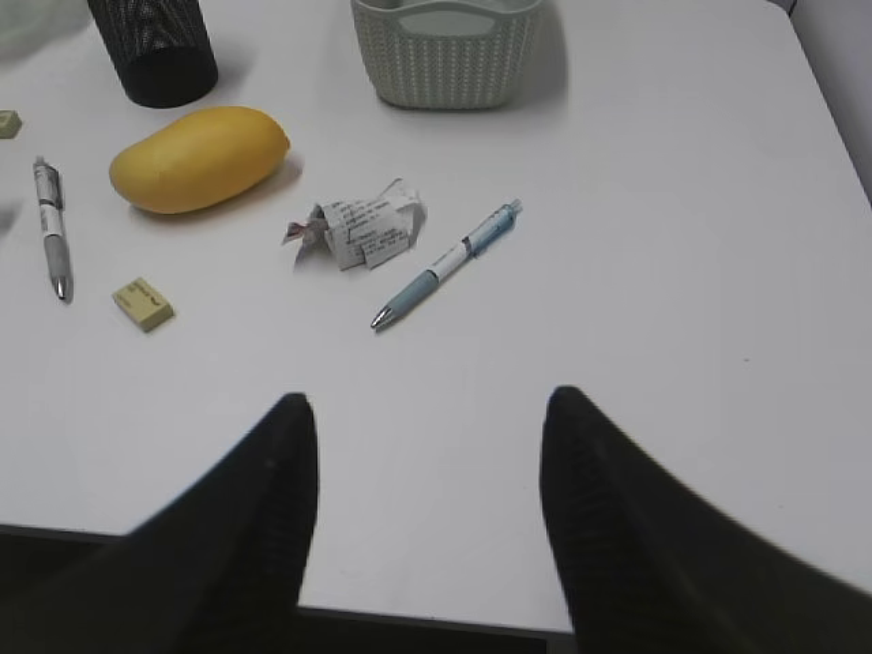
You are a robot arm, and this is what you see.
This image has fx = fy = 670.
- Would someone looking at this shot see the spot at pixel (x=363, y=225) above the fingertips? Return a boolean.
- True.
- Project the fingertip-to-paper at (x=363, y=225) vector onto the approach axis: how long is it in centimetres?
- Approx. 30.3 cm.
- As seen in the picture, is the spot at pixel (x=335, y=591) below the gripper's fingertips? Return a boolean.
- True.
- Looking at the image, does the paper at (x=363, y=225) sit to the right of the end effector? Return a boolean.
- False
